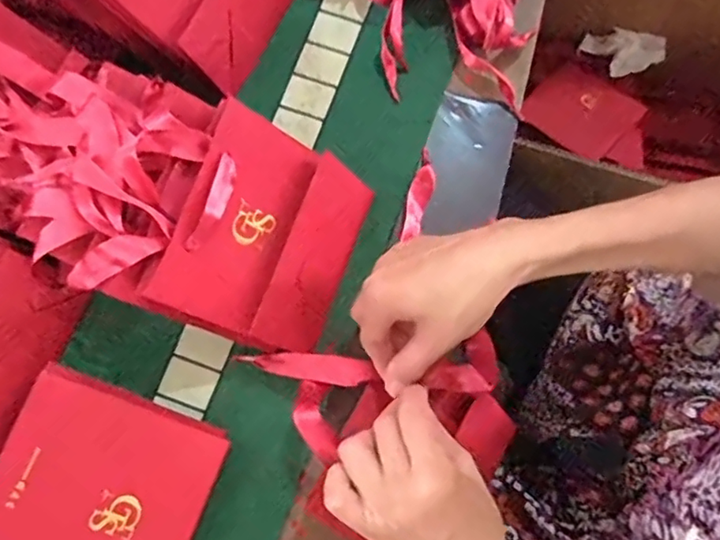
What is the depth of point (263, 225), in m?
0.40
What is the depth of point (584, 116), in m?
0.85
